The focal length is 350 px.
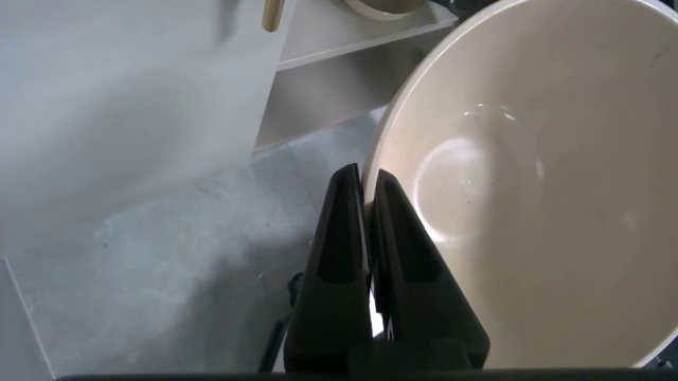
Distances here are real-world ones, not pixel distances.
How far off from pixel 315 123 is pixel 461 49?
608 millimetres

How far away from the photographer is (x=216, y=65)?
307mm

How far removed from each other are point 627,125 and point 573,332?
90 mm

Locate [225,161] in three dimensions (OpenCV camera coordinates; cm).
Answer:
(-19.2, -5.7, 58.9)

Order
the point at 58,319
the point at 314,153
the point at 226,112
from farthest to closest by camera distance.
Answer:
the point at 314,153 > the point at 58,319 > the point at 226,112

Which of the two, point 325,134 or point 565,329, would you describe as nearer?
point 565,329

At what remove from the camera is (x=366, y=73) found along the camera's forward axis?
777 mm

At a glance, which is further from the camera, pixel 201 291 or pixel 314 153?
pixel 314 153

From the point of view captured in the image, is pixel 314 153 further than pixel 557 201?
Yes

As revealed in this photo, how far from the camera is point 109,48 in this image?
22.5cm

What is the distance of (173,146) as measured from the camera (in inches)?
16.68

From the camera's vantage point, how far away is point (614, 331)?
0.457 feet

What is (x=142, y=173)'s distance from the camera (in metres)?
0.457

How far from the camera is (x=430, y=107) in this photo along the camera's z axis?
140 mm

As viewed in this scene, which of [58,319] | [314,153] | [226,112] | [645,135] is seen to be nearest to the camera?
[645,135]

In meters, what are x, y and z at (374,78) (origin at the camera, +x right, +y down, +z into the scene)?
(0.085, -0.263, 0.783)

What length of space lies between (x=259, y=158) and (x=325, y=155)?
16.4 centimetres

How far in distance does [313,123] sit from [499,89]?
58.7cm

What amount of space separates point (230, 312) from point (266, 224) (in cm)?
19.7

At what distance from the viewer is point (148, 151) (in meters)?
0.403

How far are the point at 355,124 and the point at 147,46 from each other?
27.22 inches

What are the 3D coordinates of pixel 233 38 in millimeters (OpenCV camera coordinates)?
(-85, -129, 283)

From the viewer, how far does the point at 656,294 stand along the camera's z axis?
13.6 cm
